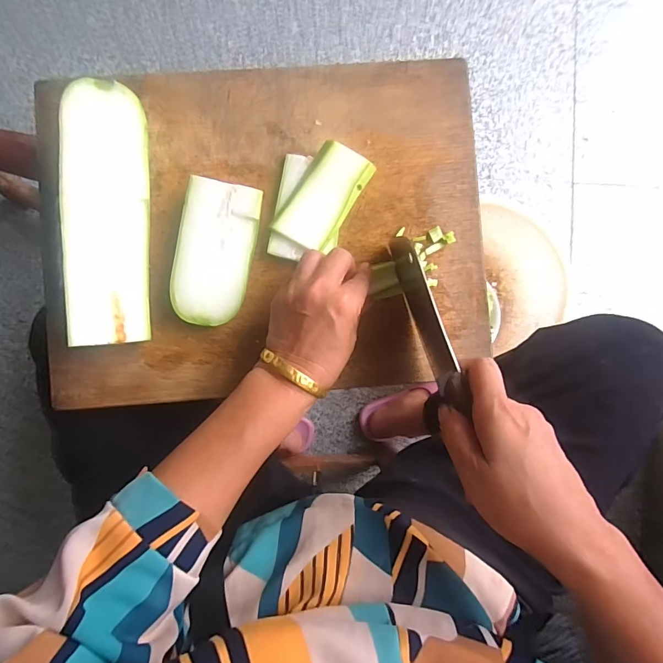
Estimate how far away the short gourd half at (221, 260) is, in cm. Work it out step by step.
Opposite edges: (228, 182), (199, 326)
Real size ≈ 12.7 cm
Size in the image = √((228 − 199)² + (326 − 182)²) = 147 px
Focal length ≈ 410 px
Depth = focal length × real size / size in the image = 410 × 12.7 / 147 = 35.4 cm
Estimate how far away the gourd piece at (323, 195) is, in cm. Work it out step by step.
Opposite edges: (352, 150), (296, 243)
Real size ≈ 9.7 cm
Size in the image = √((352 − 296)² + (243 − 150)²) = 109 px
Depth = focal length × real size / size in the image = 410 × 9.7 / 109 = 36.5 cm
